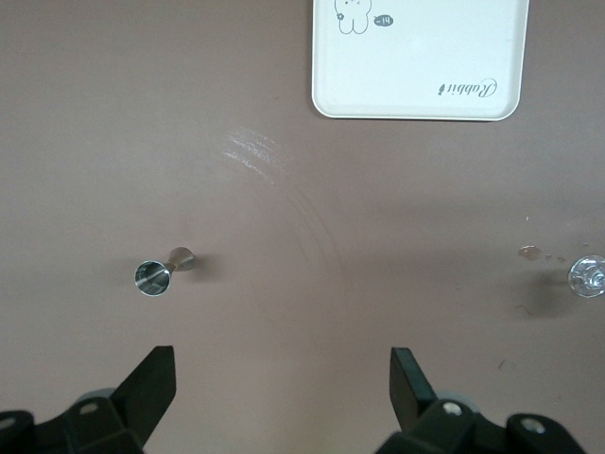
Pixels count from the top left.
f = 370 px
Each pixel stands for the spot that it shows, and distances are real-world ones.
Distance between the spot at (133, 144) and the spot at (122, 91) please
7.9 centimeters
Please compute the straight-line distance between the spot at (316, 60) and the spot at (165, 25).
22.7 centimeters
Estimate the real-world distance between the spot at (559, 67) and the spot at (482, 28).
13.0 centimeters
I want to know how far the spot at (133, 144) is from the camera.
56.1 centimeters
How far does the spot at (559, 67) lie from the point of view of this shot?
54.2 centimeters
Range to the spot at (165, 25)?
53.5 centimeters
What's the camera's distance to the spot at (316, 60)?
54.0 centimeters
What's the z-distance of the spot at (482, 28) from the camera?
53.2 centimeters
